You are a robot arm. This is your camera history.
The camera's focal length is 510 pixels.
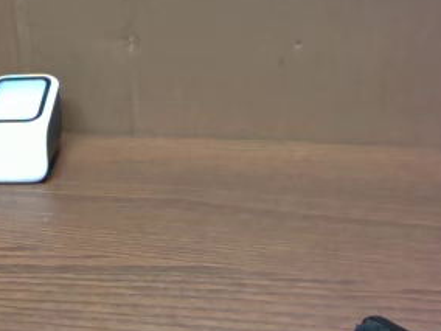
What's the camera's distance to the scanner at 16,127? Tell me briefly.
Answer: 50.5 cm from the camera.
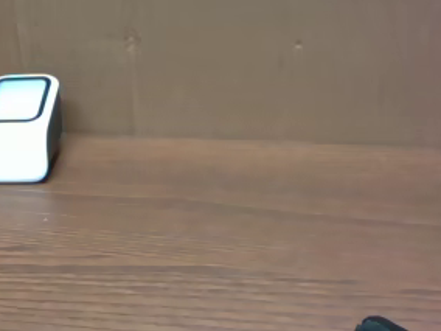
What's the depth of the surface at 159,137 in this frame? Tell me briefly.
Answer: The depth is 64.8 cm.
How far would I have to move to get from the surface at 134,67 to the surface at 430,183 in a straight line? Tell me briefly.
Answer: Best guess: 34.7 cm.
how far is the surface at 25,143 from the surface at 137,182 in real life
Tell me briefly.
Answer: It's about 12.6 cm.
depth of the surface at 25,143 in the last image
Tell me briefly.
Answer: The depth is 50.4 cm.
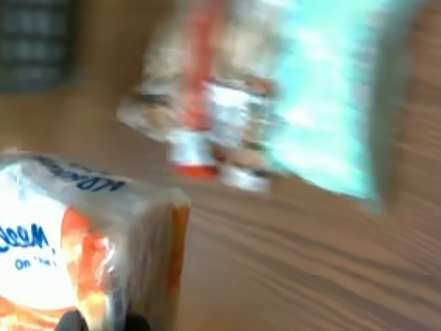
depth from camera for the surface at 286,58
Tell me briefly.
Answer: The surface at 286,58 sits about 32.3 cm away.
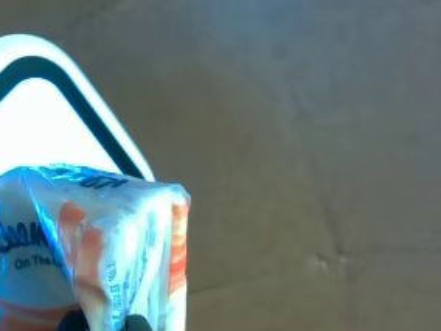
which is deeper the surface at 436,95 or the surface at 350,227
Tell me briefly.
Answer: The surface at 350,227 lies farther out.
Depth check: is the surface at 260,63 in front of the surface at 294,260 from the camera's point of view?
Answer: Yes
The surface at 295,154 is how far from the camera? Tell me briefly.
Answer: Estimated at 22.2 cm.
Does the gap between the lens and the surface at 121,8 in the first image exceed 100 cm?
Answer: No
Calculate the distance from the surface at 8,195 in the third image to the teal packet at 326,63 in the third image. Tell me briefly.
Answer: Best guess: 22.0 cm.
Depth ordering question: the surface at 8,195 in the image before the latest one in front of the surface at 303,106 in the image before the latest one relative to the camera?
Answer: Yes
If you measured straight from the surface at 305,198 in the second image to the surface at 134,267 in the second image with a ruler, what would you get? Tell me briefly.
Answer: Somewhere around 19.6 cm.
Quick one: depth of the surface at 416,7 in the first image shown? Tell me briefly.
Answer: Approximately 57.1 cm.
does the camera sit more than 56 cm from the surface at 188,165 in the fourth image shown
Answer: No
